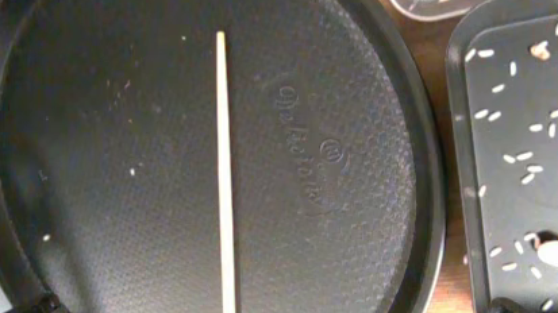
In this image, the depth of the spot at (179, 130) is roughly 0.291 meters.
Along the camera's viewing axis, the spot at (246, 224) is 0.286 meters out.
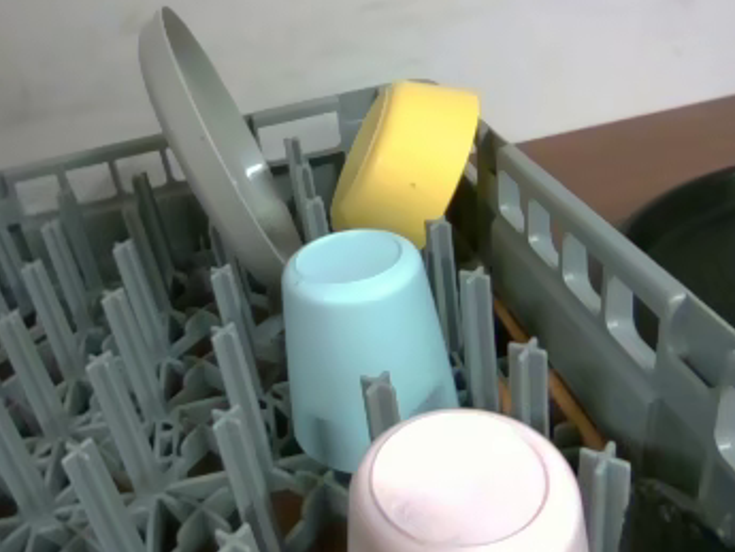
In this image, the depth of the spot at (454, 101) is roughly 0.385 meters.
Along the camera's viewing axis, the spot at (5, 71) is 0.531 meters out.
